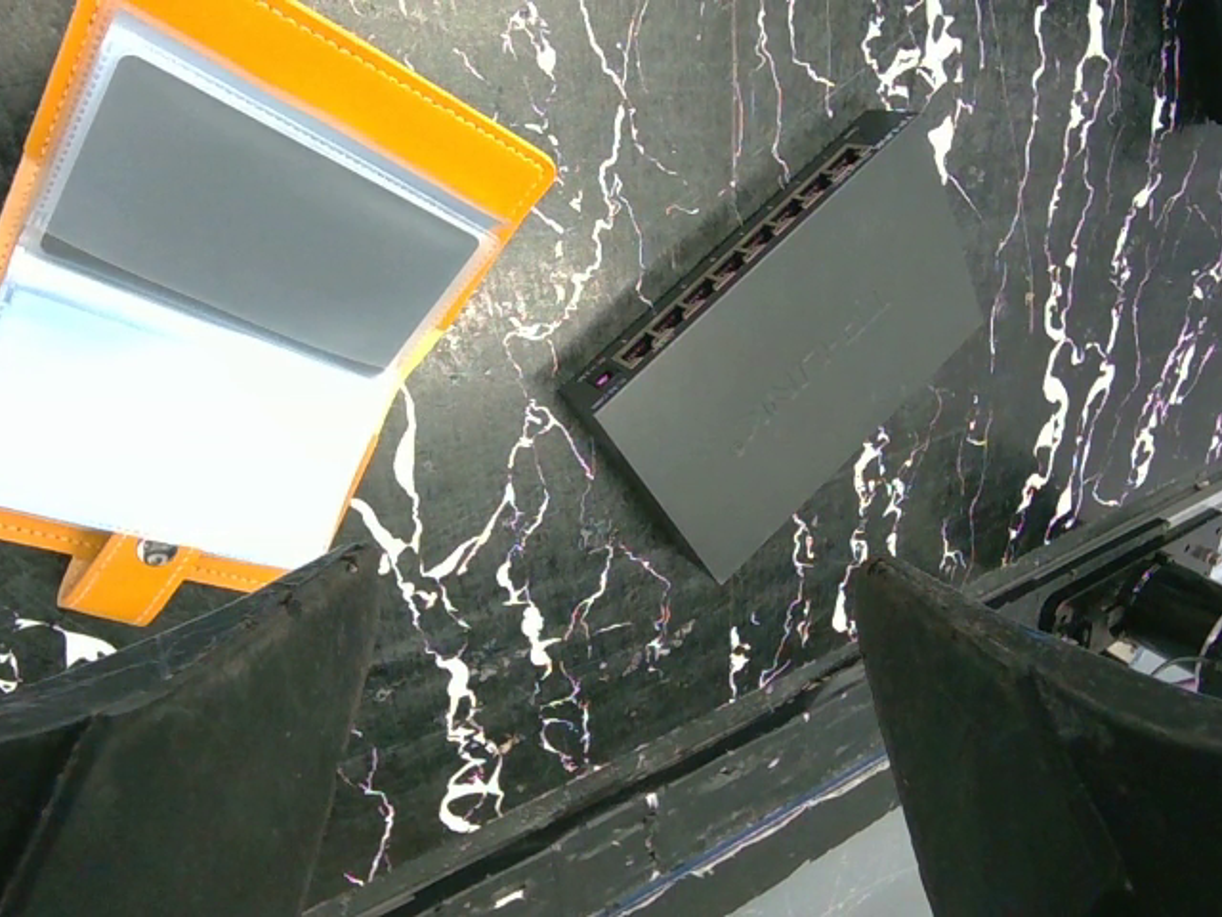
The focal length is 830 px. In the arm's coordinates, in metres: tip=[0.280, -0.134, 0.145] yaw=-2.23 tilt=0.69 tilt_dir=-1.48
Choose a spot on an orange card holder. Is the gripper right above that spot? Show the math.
Orange card holder: at (138, 258)
Where the gripper would land: (404, 380)
Error right in the image: about -0.062 m
Error up in the image: about 0.043 m
Image right, in the arm's axes = (cos(yaw), sin(yaw)) = (cos(-2.23), sin(-2.23)) = (-0.612, -0.790)
Image up, in the arm's axes = (-sin(yaw), cos(yaw)) = (0.790, -0.612)
Move = error right * image right + error up * image up = -0.062 * (-0.612, -0.790) + 0.043 * (0.790, -0.612) = (0.072, 0.023) m
Target = tip + move = (0.280, -0.134) + (0.072, 0.023) = (0.352, -0.111) m
Distance to move = sqrt(0.072^2 + 0.023^2) = 0.076 m
Lined up (within 0.02 m)? 0.076 >= 0.02, so no
